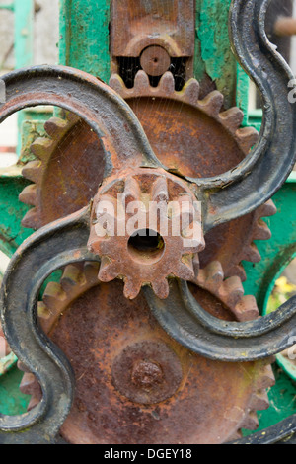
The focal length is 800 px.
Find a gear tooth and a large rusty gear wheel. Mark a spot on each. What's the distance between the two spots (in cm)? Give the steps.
Gear tooth: pixel (231, 292), depth ≈ 61.3 cm
Large rusty gear wheel: pixel (147, 364), depth ≈ 61.5 cm
Gap in the image plane ≈ 8.5 cm
Depth gap = 61.5 - 61.3 = 0.2 cm
Straight-line distance = √(gap in the image plane² + depth gap²) = √(8.5² + 0.2²) = 8.5 cm
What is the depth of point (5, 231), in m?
0.681
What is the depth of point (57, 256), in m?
0.577
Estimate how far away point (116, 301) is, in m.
0.620
